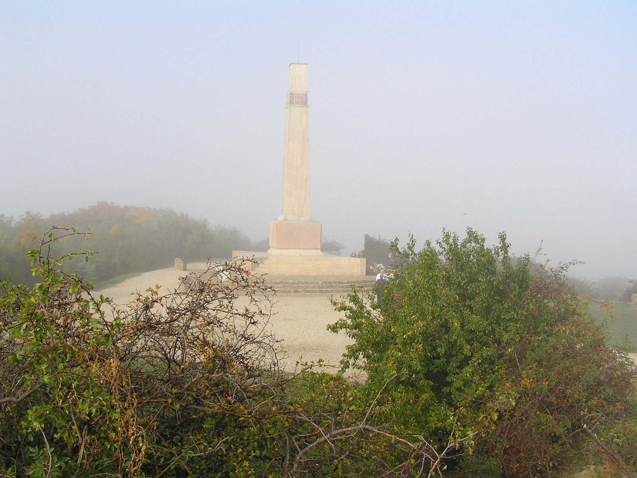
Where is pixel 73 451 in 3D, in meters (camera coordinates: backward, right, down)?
(-2.94, -1.43, 1.24)

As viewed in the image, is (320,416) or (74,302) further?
(320,416)

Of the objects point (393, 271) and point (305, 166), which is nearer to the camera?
point (393, 271)

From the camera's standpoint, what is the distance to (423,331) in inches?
241

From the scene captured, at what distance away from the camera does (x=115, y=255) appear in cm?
2500

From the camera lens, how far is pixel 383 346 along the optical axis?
6336mm

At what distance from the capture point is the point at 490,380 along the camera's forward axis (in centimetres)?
596

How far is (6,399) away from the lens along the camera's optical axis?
269 centimetres

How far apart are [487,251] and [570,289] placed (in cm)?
140

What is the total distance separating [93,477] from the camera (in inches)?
106

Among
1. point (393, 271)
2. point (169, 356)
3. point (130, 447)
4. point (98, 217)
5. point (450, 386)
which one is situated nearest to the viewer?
point (130, 447)

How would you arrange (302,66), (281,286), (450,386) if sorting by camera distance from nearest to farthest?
(450,386) → (281,286) → (302,66)

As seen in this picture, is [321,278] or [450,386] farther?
[321,278]

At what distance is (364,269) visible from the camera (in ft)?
66.9

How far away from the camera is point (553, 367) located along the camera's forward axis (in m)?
5.88

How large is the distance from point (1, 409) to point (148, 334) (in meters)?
0.90

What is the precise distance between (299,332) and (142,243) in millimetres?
19902

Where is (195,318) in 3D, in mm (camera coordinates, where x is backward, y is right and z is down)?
(-3207, -781, 503)

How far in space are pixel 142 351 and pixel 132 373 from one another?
150mm

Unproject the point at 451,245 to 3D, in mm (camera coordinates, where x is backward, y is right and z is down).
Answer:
(-7488, 1978, 98)

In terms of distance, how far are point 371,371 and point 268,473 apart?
3058 millimetres

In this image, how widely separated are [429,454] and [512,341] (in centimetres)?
366

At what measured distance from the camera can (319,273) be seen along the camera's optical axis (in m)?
19.7
